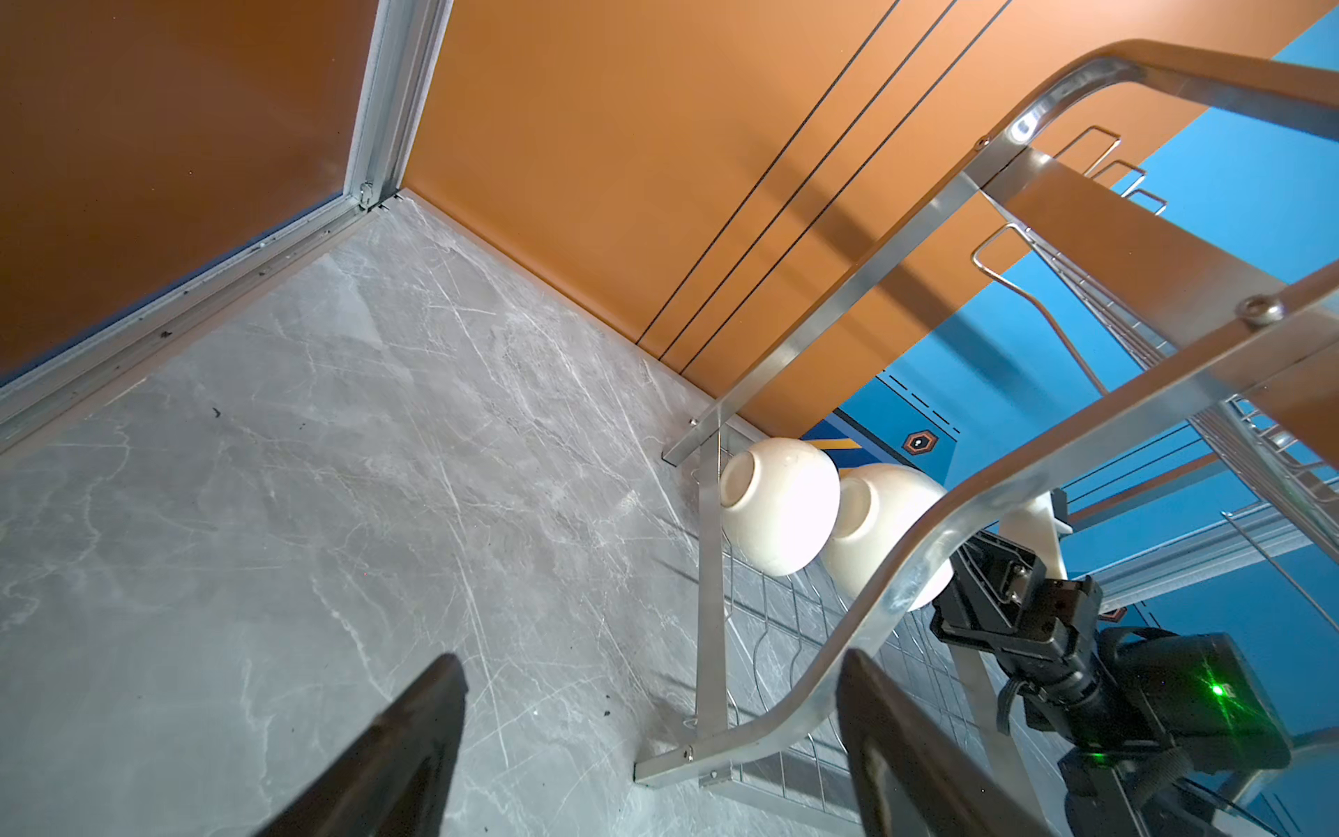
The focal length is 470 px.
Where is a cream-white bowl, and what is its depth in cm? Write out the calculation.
Pixel: (778, 483)
Endpoints: (722, 507), (837, 507)
Size in pixels = 837 - 722 = 115 px
Actual size ≈ 9.1 cm
Distance = focal length * actual size / size in pixels = 470 * 9.1 / 115 = 37.2 cm
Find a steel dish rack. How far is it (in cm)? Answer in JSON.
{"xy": [1211, 373], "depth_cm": 15.0}
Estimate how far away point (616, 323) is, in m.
0.605
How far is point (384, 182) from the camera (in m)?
0.499
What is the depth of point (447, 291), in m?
0.445
